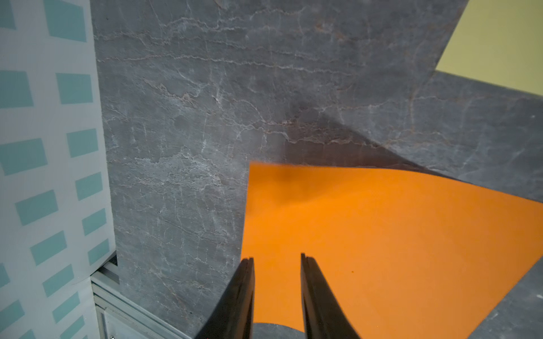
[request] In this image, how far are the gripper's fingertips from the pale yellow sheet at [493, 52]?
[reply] Approximately 14.9 centimeters.
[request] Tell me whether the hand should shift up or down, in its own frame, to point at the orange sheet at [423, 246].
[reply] Down.
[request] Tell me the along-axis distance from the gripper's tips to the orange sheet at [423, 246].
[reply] Approximately 3.2 centimeters.
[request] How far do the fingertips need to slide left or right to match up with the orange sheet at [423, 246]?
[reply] Right 10.5 centimeters.
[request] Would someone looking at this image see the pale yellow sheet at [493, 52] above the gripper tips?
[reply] Yes.
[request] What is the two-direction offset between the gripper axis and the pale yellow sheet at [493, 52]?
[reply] Right 10.8 centimeters / up 9.2 centimeters.
